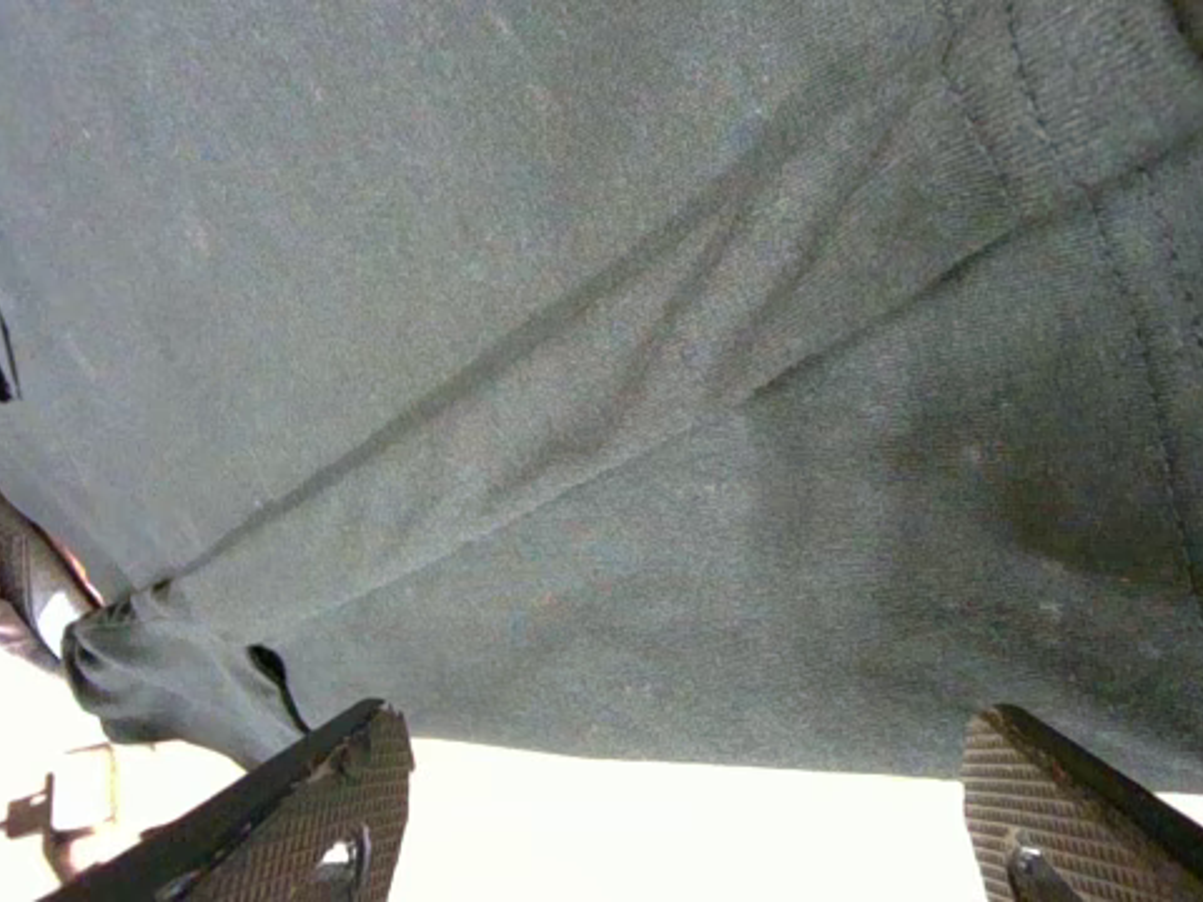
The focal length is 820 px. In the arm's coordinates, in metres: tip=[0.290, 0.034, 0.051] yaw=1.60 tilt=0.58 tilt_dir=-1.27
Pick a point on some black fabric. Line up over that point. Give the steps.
Black fabric: pixel (677, 374)
Where the gripper would land: (880, 487)
Gap right in the image ≈ -0.042 m
Gap up in the image ≈ 0.009 m
Image right, in the arm's axes = (cos(yaw), sin(yaw)) = (cos(1.60), sin(1.60)) = (-0.029, 1.000)
Image up, in the arm's axes = (-sin(yaw), cos(yaw)) = (-1.000, -0.029)
Move = gap right × image right + gap up × image up = -0.042 × (-0.029, 1.000) + 0.009 × (-1.000, -0.029) = (-0.008, -0.042) m
New position = tip + move = (0.290, 0.034) + (-0.008, -0.042) = (0.282, -0.008) m
Distance to move = √((-0.008)² + (-0.042)²) = 0.043 m
Lined up before the move (within 0.02 m)? 0.043 ≥ 0.02, so no
